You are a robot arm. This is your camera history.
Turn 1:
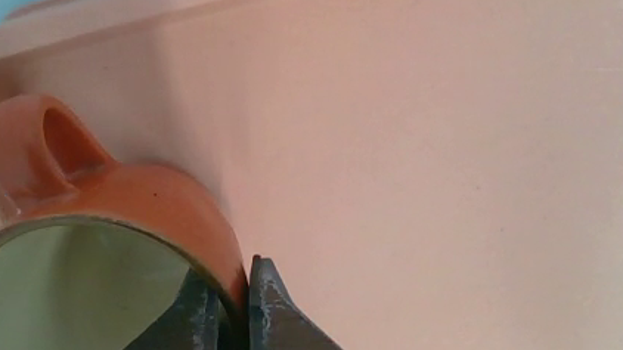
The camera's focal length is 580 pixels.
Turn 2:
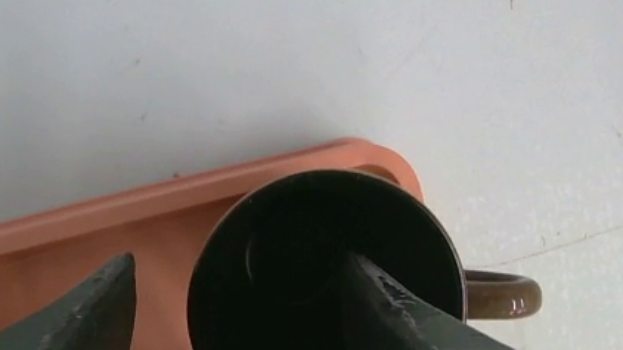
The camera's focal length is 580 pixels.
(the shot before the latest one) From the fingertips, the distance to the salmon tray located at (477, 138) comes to 7.4 cm.
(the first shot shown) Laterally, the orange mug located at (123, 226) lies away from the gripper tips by 2.2 cm left.
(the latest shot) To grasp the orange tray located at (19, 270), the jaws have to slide left.
